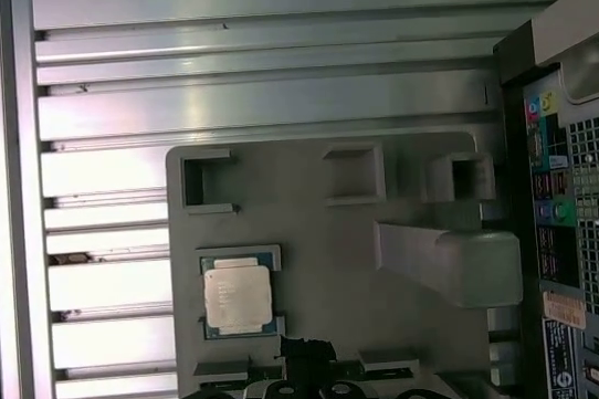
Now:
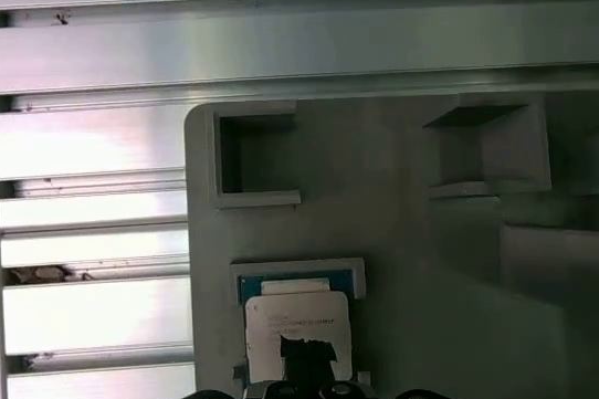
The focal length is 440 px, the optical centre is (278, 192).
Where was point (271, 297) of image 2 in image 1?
[220, 270]
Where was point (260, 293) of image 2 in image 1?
[213, 267]
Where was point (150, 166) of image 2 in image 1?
[143, 186]
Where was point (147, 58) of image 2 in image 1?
[140, 115]
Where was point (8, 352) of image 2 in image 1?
[52, 309]
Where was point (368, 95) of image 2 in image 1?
[287, 137]
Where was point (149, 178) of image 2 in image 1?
[142, 194]
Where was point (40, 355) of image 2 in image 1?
[72, 312]
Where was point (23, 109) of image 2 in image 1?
[59, 149]
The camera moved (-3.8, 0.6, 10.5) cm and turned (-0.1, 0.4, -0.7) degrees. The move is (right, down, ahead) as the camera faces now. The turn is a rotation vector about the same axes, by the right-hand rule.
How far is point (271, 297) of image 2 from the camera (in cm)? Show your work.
In image 1: (220, 270)
Lens distortion: small
With the camera's turn undone = (220, 270) rotated by (0.1, -0.4, 0.7) degrees = (216, 269)
Shift in x = 216 - 271 = -55 px
Pixels from centre = 216 - 278 = -62 px
Depth = (focal length · move right - pixels from centre · move ahead) / shift = (440 · (-3.8) - (-62) · 10.5) / (-55) = (-1672 - (-651)) / (-55) = -1021 / (-55) = 18.6 cm
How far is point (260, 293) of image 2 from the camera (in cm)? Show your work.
In image 1: (213, 267)
Lens distortion: small
With the camera's turn undone = (213, 267) rotated by (0.1, -0.4, 0.7) degrees = (209, 265)
Shift in x = 209 - 260 = -51 px
Pixels from centre = 209 - 278 = -69 px
Depth = (focal length · move right - pixels from centre · move ahead) / shift = (440 · (-3.8) - (-69) · 10.5) / (-51) = (-1672 - (-724.5)) / (-51) = -947.5 / (-51) = 18.6 cm
